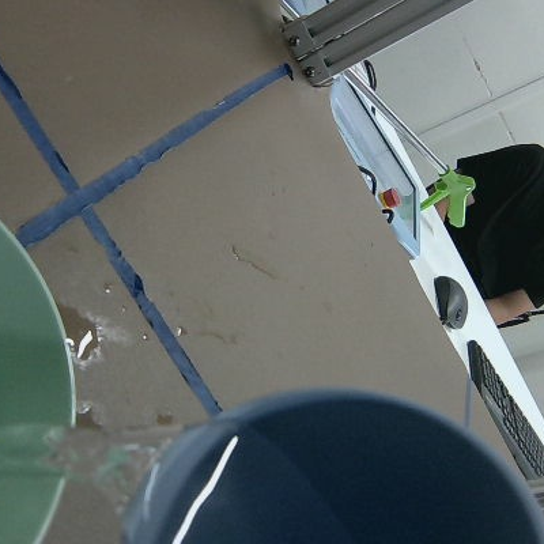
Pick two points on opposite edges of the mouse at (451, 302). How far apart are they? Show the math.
Actual size ≈ 9.0 cm
Opposite edges: (449, 278), (454, 328)
Size in pixels = sqrt((454 - 449)^2 + (328 - 278)^2) = 50 px
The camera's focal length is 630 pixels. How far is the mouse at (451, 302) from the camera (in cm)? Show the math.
Depth = focal length * actual size / size in pixels = 630 * 9.0 / 50 = 113.4 cm
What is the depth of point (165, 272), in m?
0.318
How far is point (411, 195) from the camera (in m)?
1.108
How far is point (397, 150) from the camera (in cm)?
116.6
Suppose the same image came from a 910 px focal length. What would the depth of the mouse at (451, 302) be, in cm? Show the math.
Depth = focal length * actual size / size in pixels = 910 * 9.0 / 50 = 163.8 cm
